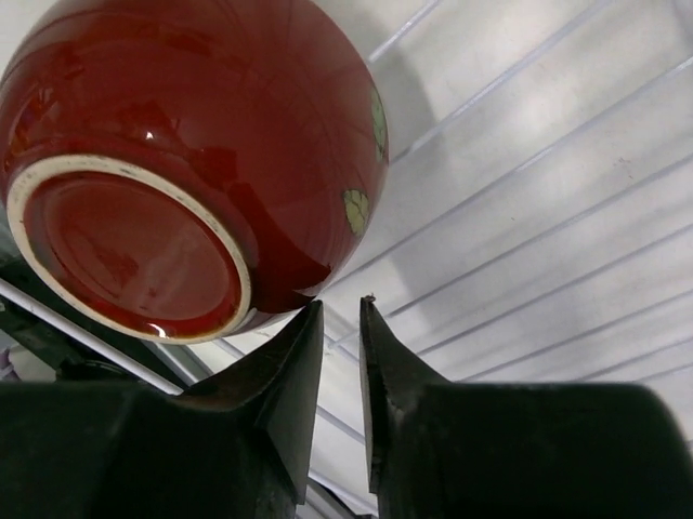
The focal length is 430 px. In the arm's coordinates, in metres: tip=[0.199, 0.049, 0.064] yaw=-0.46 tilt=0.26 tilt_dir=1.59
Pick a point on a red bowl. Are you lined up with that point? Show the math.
Red bowl: pixel (193, 145)
Spot straight below the gripper: (359, 224)
Gap right in the image ≈ -0.023 m
Gap up in the image ≈ 0.071 m
Image right, in the arm's axes = (cos(yaw), sin(yaw)) = (cos(-0.46), sin(-0.46)) = (0.896, -0.444)
Image up, in the arm's axes = (-sin(yaw), cos(yaw)) = (0.444, 0.896)
Move = gap right · image right + gap up · image up = -0.023 · (0.896, -0.444) + 0.071 · (0.444, 0.896) = (0.011, 0.074) m
Target = tip + move = (0.199, 0.049) + (0.011, 0.074) = (0.210, 0.123) m
Distance to move = √(0.011² + 0.074²) = 0.075 m
Lined up (within 0.02 m)? 0.075 ≥ 0.02, so no
